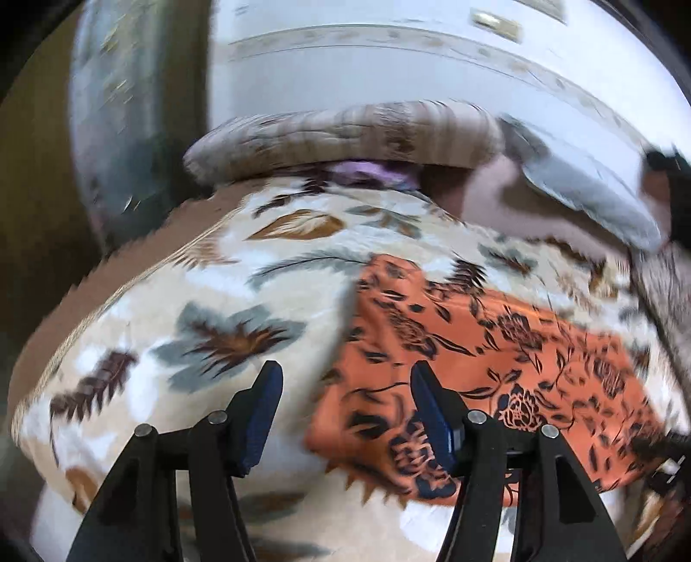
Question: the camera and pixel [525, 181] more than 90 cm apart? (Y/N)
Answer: N

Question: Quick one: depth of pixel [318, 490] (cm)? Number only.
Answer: 14.8

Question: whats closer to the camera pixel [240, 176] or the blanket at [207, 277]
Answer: blanket at [207, 277]

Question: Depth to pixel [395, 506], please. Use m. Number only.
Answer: 0.141

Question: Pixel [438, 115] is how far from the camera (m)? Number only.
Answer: 0.391

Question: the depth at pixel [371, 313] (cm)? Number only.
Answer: 24.4

